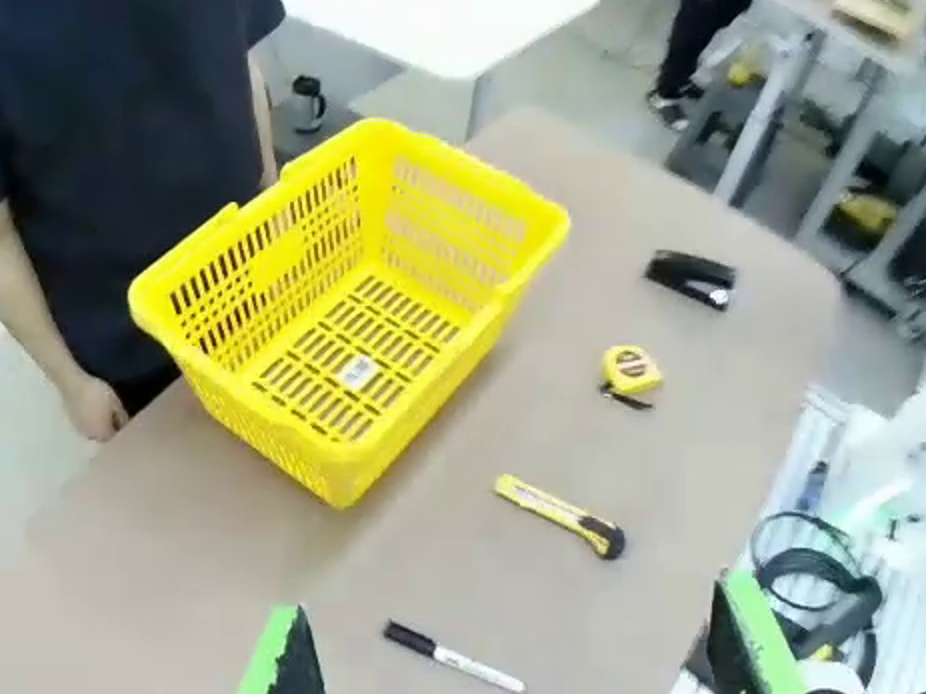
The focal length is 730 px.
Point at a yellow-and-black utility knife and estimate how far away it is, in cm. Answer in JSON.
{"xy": [603, 537], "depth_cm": 70.2}
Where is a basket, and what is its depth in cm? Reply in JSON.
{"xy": [327, 309], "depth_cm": 81.5}
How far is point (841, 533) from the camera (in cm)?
90.9
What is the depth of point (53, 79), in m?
0.558
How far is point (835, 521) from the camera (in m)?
0.918
